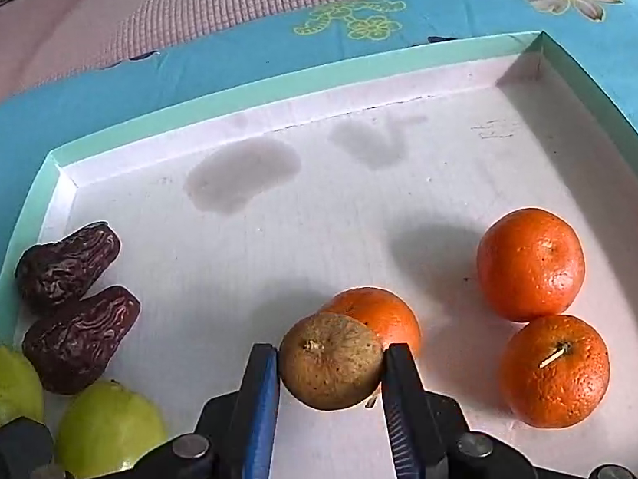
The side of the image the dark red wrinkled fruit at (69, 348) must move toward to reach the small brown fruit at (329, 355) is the right.
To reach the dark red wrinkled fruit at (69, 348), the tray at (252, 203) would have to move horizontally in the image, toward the left.
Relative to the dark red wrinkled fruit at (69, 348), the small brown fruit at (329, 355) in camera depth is closer.
